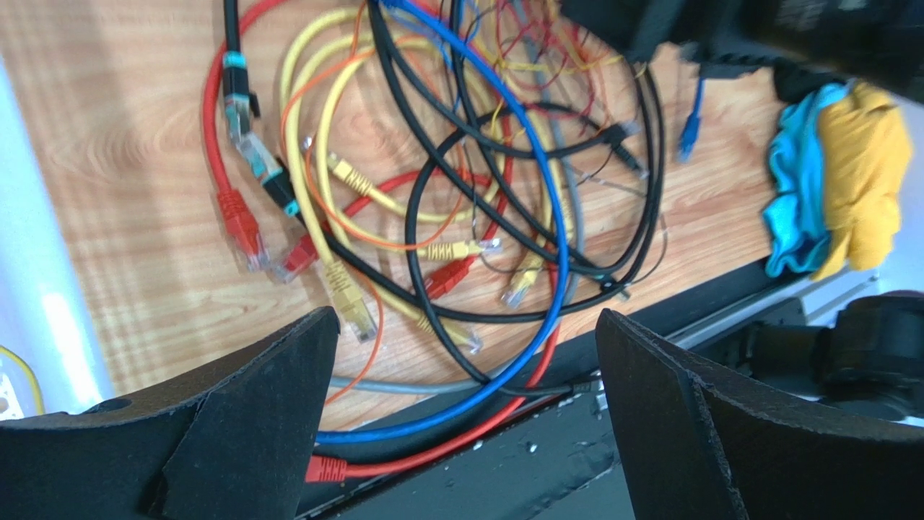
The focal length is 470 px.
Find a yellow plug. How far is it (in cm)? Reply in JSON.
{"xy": [344, 291], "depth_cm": 23.3}
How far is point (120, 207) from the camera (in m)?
0.217
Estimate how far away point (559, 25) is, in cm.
36.2
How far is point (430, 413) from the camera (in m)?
0.289
